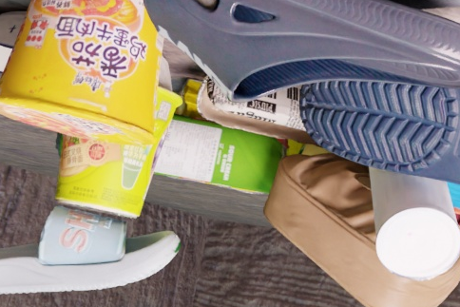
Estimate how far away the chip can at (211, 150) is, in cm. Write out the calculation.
Edges: (160, 145), (276, 170)
Actual span across the line of sight ≈ 12.7 cm
Span in pixels = sqrt((276 - 160)^2 + (170 - 145)^2) = 119 px
Focal length ≈ 870 px
Depth = focal length * actual span / span in pixels = 870 * 12.7 / 119 = 92.8 cm
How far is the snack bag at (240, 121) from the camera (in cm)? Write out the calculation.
Edges: (177, 113), (298, 113)
Actual span across the line of sight ≈ 14.6 cm
Span in pixels = 298 - 177 = 121 px
Depth = focal length * actual span / span in pixels = 870 * 14.6 / 121 = 105.0 cm
